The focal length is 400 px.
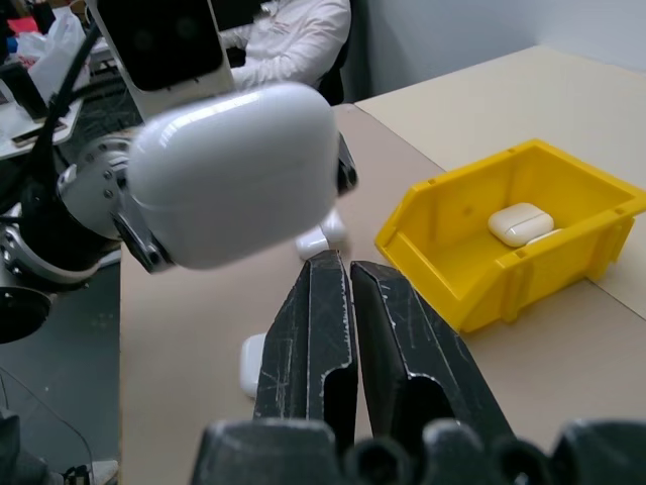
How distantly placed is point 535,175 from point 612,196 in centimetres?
7.1

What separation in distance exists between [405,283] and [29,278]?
0.980 ft

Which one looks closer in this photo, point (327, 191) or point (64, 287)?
point (327, 191)

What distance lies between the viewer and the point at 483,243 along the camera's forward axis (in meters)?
0.365

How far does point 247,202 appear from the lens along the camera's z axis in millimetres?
104

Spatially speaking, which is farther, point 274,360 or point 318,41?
point 318,41

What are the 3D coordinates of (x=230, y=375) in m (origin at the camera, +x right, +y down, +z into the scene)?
(-0.067, 0.102, 0.303)

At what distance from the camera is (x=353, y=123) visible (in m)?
0.602

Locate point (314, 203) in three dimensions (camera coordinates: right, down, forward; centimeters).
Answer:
(-0.1, -1.1, 11.5)

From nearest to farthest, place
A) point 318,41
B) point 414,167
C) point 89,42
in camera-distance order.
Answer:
point 89,42 < point 414,167 < point 318,41

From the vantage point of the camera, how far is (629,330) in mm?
274

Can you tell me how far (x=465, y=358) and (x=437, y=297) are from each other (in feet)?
0.776

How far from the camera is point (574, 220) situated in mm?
338

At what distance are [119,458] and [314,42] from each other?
1015 mm

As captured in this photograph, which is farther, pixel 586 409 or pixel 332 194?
pixel 586 409

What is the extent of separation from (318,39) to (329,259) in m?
1.078

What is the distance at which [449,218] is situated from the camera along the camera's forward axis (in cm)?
35.8

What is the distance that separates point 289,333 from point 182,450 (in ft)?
0.818

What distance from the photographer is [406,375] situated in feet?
0.197

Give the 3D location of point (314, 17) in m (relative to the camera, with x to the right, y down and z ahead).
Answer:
(-0.010, -0.572, 1.011)

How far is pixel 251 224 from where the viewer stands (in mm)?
110

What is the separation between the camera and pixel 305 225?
0.392 feet

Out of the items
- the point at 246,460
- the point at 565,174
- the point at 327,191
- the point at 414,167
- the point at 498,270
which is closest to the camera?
the point at 246,460
